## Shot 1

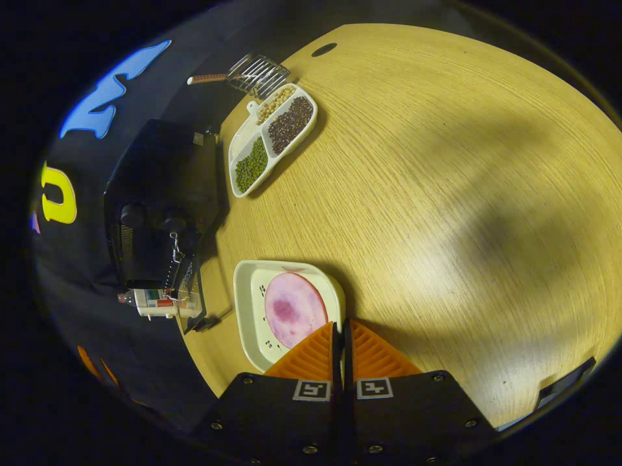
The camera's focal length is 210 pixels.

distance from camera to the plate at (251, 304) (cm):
22.0
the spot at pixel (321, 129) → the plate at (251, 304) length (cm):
22.4
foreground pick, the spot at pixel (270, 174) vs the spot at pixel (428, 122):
spot at pixel (428, 122)
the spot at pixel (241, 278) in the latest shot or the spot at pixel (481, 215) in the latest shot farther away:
spot at pixel (241, 278) in the latest shot
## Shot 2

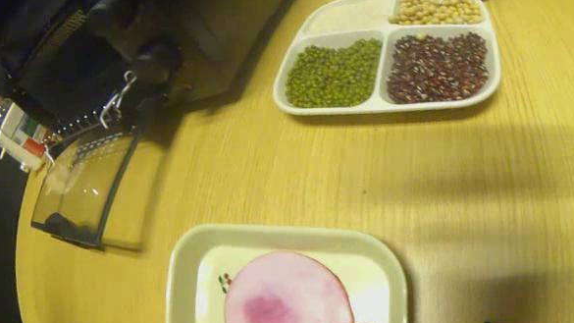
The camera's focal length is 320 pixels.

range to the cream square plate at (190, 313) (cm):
18.2
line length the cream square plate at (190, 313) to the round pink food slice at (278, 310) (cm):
7.3
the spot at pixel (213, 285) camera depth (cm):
18.7
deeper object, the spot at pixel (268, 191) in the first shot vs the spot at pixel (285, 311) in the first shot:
spot at pixel (268, 191) in the first shot
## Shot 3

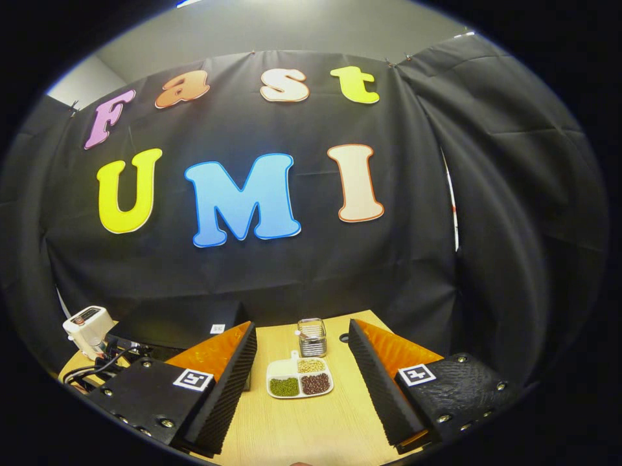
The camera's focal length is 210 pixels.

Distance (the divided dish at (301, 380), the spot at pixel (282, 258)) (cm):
40.1
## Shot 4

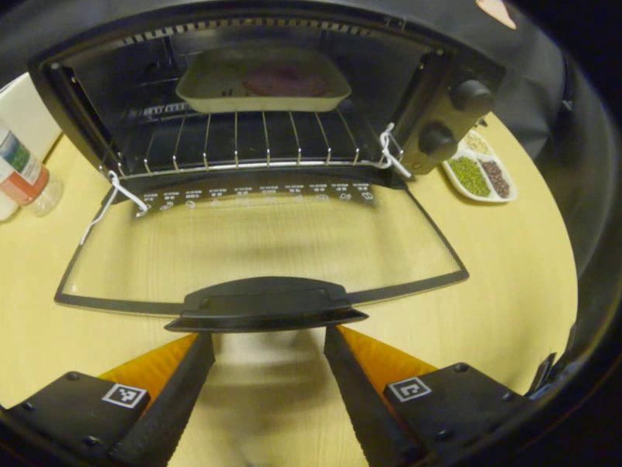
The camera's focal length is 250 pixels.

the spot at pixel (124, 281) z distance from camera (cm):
16.4
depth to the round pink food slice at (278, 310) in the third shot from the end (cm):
15.2
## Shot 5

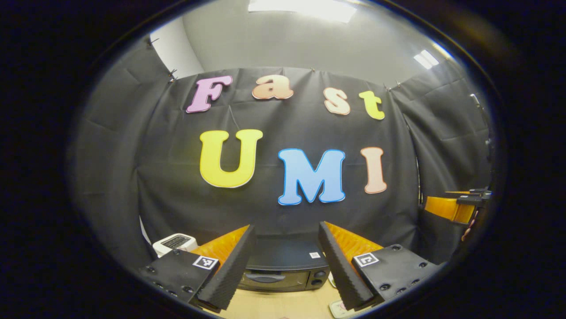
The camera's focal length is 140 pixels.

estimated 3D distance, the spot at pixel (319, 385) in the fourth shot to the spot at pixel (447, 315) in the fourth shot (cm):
13.3
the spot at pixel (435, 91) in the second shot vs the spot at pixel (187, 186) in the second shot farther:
spot at pixel (187, 186) in the second shot
